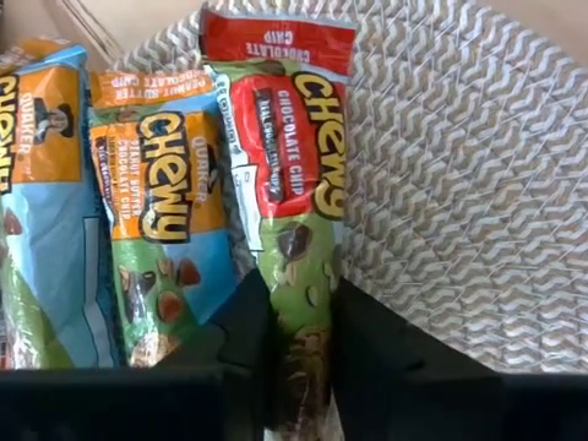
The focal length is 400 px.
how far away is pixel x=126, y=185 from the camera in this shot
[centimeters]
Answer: 9.6
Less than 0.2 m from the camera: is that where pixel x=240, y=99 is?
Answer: Yep.
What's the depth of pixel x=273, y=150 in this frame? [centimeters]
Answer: 8.4
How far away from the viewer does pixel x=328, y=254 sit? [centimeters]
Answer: 8.5
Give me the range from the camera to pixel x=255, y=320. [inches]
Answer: 2.9
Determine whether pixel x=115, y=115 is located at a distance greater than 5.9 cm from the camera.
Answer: Yep.
